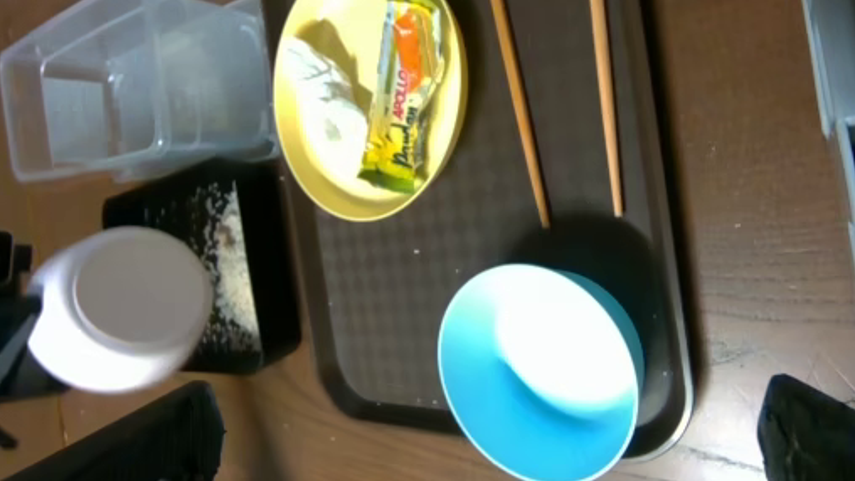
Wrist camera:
What's the lateral misalignment of the pale yellow plate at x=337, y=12 relative to the jaws?
Left: 107 mm
How much should the hand move up or down, in its own frame, to line up with the chopstick at x=497, y=4?
Up: 57 mm
Should the TCP slide left or right to align with the blue bowl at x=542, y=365?
Right
Tell me the sideways distance I'd have to cover to line up with the chopstick at x=497, y=4.
Right: 9 mm
The pale yellow plate: still ahead of the fingertips after they advance 300 mm in the direction they face?
Yep
Along the gripper's pointing direction, would the blue bowl lie beyond a 400 mm advance?
Nope
Tell me whether the hand should shift up or down, as the wrist camera sees it, to point at the pale yellow plate.
Up
